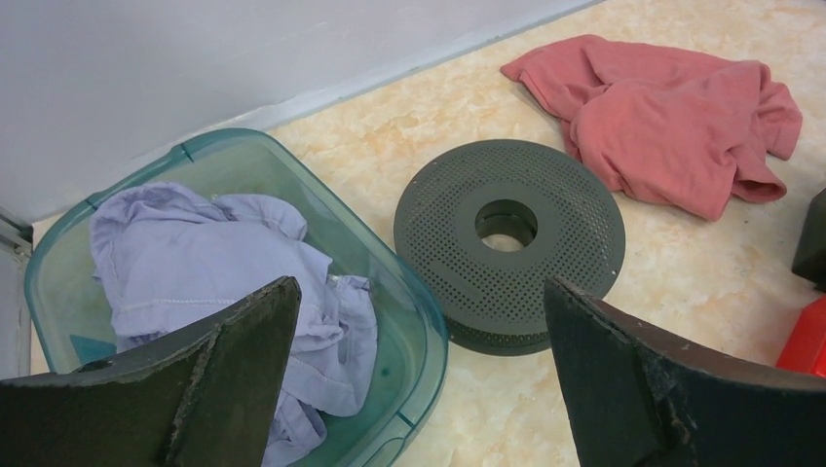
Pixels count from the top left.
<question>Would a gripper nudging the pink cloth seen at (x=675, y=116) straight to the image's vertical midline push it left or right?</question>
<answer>left</answer>
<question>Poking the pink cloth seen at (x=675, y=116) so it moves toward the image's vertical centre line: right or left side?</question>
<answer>right</answer>
